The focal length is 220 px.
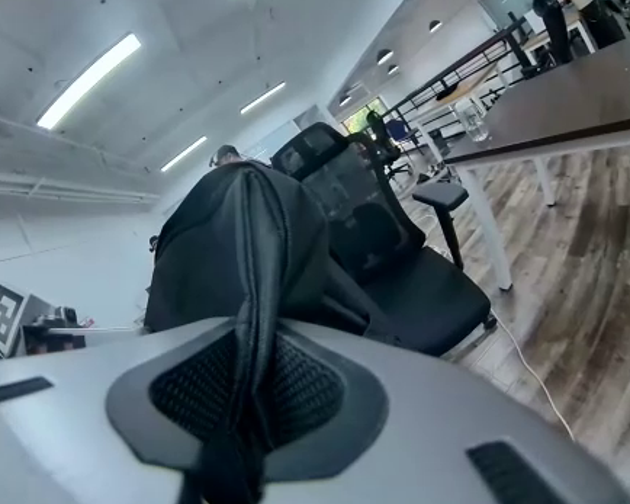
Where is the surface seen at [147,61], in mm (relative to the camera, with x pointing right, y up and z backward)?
(-2251, 2675, -1782)

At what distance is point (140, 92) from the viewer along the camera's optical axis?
86.09 inches

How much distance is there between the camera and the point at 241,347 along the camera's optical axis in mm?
96

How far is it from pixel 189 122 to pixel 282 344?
5.59m

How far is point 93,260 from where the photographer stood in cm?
216.7

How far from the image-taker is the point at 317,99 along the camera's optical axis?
509.8 centimetres

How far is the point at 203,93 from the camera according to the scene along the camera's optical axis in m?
3.49

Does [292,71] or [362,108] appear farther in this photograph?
[362,108]

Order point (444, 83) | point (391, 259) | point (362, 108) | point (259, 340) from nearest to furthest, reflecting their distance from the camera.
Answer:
point (259, 340) → point (391, 259) → point (444, 83) → point (362, 108)

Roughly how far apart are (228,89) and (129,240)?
4049mm

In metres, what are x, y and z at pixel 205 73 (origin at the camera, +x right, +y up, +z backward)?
(-1.931, 3.376, -2.953)

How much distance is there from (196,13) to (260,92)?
8.982 ft

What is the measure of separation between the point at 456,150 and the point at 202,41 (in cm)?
390.2

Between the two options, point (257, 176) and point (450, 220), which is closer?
point (257, 176)

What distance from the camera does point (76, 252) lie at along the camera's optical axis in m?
1.89

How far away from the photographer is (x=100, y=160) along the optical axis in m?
2.58

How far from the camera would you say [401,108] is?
4.20 m

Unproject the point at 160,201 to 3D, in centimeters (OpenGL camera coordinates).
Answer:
(-388.9, 120.9, -456.6)

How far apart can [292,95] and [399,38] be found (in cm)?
299.4

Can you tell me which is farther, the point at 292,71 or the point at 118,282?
the point at 292,71

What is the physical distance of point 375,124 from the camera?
3083mm

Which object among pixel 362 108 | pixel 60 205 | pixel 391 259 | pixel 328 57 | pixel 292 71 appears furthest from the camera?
pixel 362 108

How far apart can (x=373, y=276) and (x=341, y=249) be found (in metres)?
0.19
